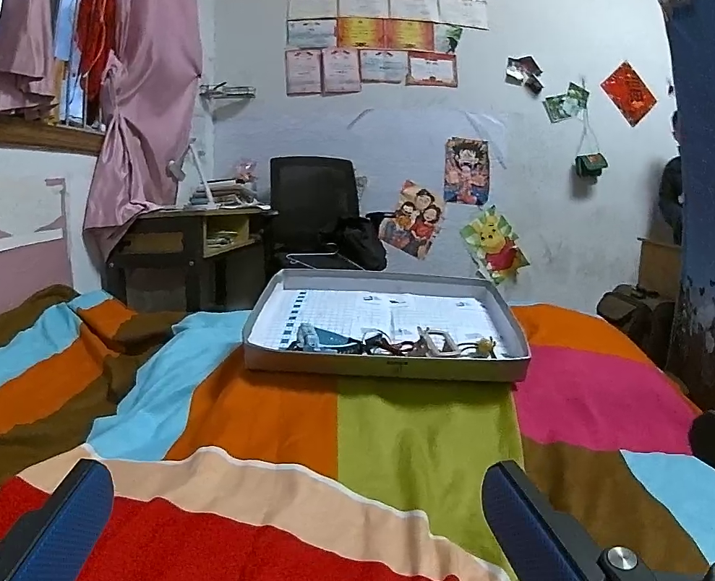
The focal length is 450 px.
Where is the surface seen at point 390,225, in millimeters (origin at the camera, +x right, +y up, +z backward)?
(179, 350, -2397)

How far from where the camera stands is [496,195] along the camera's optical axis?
2345 mm

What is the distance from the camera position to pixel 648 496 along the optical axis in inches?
14.03

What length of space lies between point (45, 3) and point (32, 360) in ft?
2.978

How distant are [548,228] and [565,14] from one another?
1377 millimetres

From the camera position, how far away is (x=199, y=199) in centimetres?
195.9

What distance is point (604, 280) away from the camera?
2.385 meters

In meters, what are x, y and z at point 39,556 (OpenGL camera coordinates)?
(-0.059, -0.050, -0.057)

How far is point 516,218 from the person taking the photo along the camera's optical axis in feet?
7.736

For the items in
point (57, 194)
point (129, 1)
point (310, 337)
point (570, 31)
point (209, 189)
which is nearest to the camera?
point (310, 337)

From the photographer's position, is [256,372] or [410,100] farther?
[410,100]

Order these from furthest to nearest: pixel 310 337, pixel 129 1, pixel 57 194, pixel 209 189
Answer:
pixel 209 189 → pixel 129 1 → pixel 57 194 → pixel 310 337

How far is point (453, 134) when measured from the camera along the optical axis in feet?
7.546

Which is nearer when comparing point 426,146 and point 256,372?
point 256,372

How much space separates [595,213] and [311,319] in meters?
2.309

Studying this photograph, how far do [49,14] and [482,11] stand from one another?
7.329 feet

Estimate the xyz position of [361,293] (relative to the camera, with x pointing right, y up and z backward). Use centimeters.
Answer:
(0.7, -0.4, -71.6)

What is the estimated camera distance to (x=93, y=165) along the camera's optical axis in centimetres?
122.2

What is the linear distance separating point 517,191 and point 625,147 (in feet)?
2.702

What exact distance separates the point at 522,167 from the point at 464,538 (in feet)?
7.632

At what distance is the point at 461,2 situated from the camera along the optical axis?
2.155 metres

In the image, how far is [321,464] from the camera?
0.396 metres

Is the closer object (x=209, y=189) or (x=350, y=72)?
(x=209, y=189)
